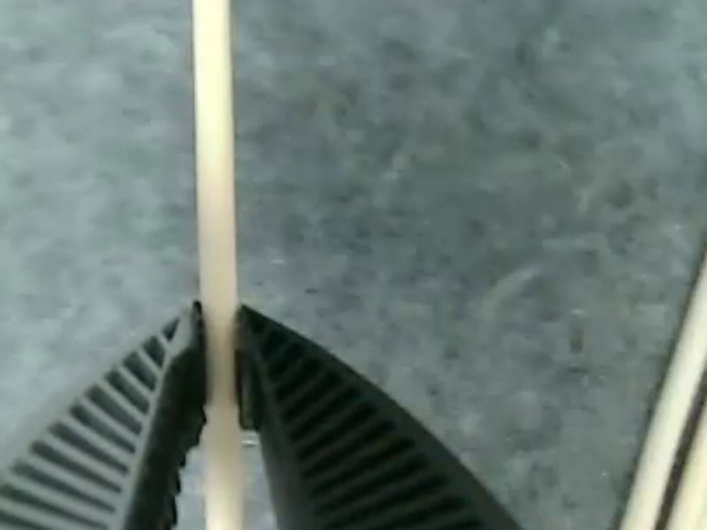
<question>Does the surface at (494, 338) sit beyond the 80 mm mark from the camera?</question>
<answer>yes</answer>
<question>The surface at (340, 460) vs the surface at (639, 450): is the first one farther from the camera?</question>
<answer>no</answer>
<question>ok so the surface at (252, 361) and the surface at (139, 480), which one is further away from the camera in this shot</question>
<answer>the surface at (252, 361)</answer>
<question>So how far away from us is the surface at (165, 445) in this picture in mm?</question>
<answer>approximately 102 mm</answer>
<question>How far is the surface at (186, 91) from where the picture was taken in mm?</question>
<answer>approximately 152 mm</answer>
<question>Straight-line distance, the surface at (340, 460) to the surface at (139, 480) in mm?</question>
<answer>approximately 24 mm</answer>
